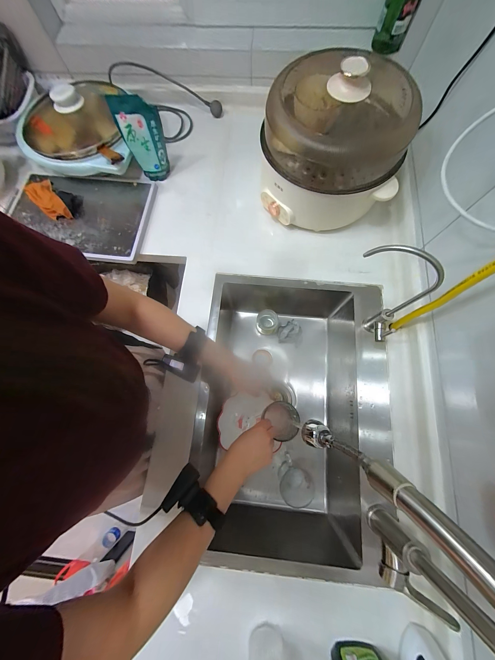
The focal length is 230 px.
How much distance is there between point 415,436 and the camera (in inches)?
19.11

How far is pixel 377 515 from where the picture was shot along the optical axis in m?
0.462

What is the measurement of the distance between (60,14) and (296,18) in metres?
0.768

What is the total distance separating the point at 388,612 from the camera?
439 mm

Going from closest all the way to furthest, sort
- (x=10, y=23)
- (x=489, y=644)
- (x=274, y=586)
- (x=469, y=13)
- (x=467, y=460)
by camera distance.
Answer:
1. (x=489, y=644)
2. (x=467, y=460)
3. (x=274, y=586)
4. (x=469, y=13)
5. (x=10, y=23)

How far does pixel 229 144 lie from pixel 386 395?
2.865ft

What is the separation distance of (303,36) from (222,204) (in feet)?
1.958

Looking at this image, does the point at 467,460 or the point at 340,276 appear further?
the point at 340,276

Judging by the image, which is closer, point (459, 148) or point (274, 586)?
point (459, 148)

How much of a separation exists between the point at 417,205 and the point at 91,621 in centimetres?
93.9

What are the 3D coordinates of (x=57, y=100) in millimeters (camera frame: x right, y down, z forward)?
(-545, -658, 651)

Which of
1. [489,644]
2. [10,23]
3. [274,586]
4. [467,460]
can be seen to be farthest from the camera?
[10,23]

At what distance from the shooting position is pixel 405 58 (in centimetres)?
65.4

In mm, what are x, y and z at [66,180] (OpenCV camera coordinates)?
(-567, -468, 714)

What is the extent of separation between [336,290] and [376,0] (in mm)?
807

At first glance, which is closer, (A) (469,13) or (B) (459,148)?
(B) (459,148)

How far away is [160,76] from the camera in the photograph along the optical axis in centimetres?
75.4

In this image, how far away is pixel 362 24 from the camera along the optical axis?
0.671 m

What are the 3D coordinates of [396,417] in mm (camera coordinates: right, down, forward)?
(349, 204, 531)

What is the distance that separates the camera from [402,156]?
49.7 cm

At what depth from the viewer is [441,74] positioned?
2.261ft

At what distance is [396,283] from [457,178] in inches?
8.93

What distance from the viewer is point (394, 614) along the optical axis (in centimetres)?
43.6
